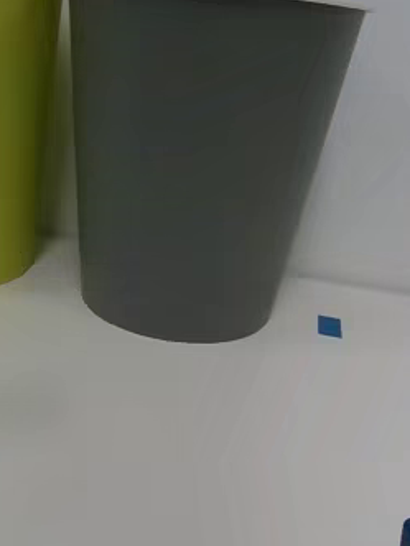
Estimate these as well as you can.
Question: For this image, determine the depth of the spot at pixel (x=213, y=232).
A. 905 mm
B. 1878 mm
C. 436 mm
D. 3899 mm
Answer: C

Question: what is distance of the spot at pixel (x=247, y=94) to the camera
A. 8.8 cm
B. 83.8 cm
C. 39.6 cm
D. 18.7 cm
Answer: C

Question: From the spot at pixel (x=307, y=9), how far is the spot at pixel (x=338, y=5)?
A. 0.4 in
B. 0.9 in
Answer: B

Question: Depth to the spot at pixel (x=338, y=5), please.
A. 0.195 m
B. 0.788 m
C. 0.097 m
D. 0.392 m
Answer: D

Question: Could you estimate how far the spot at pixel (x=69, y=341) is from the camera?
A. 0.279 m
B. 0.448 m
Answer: B

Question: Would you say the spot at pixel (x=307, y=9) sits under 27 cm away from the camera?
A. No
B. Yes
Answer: A

